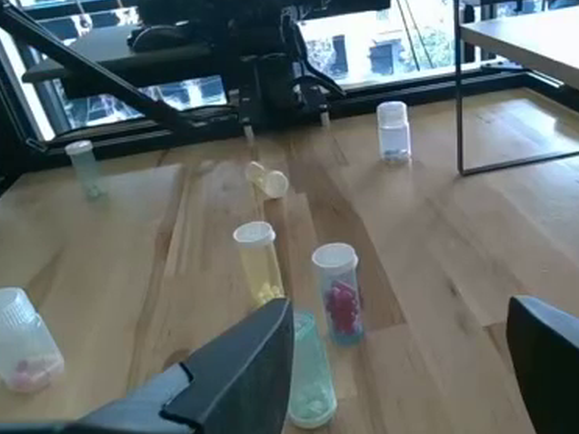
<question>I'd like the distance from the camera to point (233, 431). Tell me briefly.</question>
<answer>The depth is 6.9 cm.</answer>
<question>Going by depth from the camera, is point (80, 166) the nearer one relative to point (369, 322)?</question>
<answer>No.</answer>
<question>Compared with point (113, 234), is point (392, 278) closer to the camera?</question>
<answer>Yes.</answer>
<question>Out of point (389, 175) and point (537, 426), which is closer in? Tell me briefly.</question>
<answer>Point (537, 426), I think.</answer>
